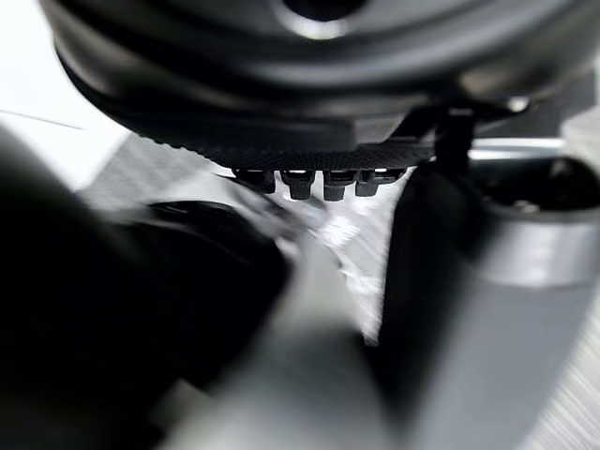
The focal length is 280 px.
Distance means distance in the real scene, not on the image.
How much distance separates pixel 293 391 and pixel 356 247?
0.61 meters

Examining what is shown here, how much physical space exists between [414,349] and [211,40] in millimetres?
64

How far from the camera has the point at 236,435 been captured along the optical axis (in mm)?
66

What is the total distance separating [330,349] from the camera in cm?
8.4

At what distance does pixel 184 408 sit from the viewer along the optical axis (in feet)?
0.23

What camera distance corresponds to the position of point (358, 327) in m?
0.10

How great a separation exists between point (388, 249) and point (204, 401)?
0.06 m

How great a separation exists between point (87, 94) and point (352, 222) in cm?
61.6

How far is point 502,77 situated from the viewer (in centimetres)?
4.1

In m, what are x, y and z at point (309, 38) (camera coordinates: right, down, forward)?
(0.000, -0.028, 0.040)

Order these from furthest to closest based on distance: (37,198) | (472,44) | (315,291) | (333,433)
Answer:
(315,291) → (37,198) → (333,433) → (472,44)

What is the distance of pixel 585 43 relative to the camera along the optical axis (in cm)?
3.6

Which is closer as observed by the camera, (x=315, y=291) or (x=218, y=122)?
(x=218, y=122)

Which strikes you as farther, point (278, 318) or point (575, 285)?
point (278, 318)

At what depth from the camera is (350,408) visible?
6.6 cm

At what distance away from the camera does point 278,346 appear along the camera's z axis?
86 millimetres

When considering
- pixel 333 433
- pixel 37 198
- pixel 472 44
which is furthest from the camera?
pixel 37 198

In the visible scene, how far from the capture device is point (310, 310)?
0.346 ft

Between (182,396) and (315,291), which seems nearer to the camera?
(182,396)

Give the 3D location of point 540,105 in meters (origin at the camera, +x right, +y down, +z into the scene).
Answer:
(0.037, -0.022, 0.045)

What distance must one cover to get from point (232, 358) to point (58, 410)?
40mm

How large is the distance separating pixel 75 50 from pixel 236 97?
0.03 meters

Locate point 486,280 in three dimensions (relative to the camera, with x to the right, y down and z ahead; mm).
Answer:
(27, 6, 43)
